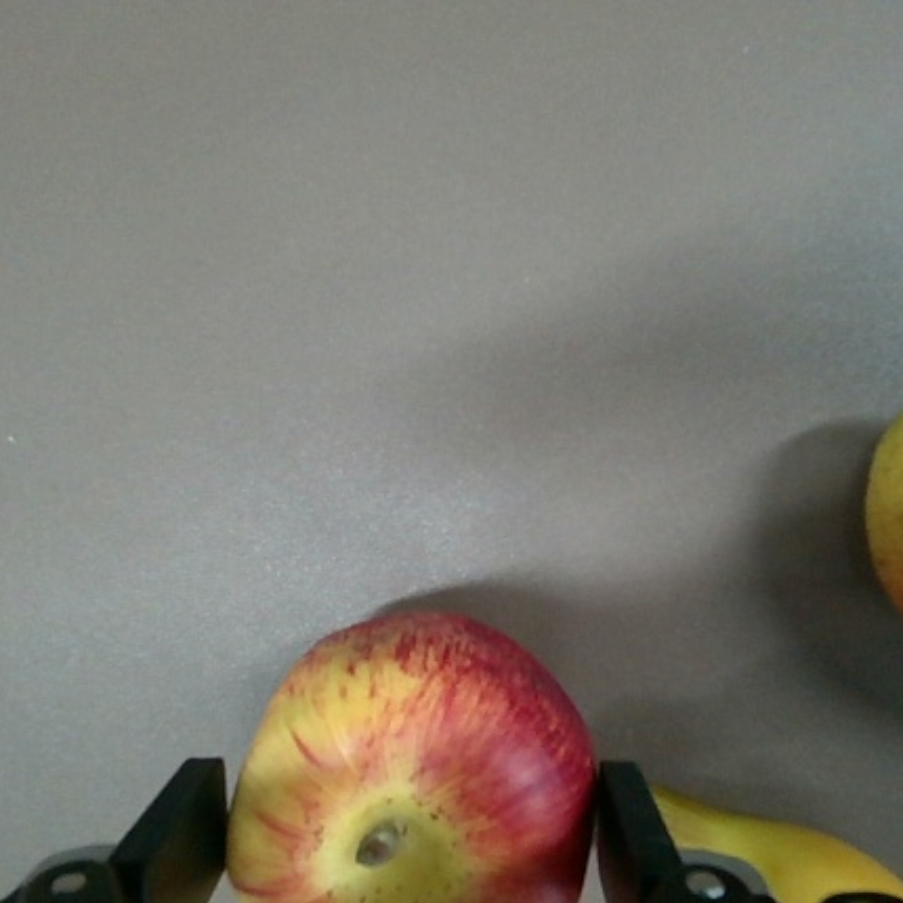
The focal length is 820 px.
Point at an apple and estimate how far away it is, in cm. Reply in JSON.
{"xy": [410, 820], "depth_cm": 13.5}
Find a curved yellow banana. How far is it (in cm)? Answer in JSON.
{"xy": [807, 866], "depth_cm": 16.8}
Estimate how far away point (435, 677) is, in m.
0.141
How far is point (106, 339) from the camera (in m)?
0.204
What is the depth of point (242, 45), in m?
0.197
